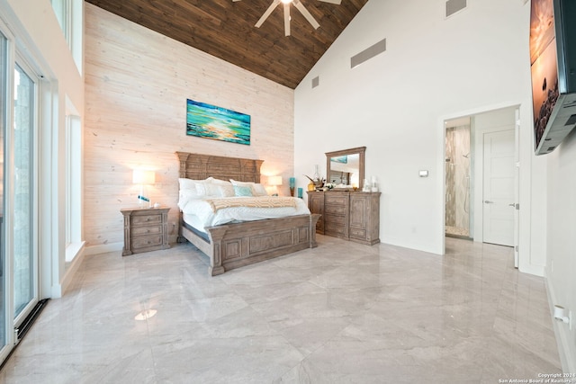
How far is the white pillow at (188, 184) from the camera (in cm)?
425.4
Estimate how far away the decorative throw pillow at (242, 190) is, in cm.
456.6
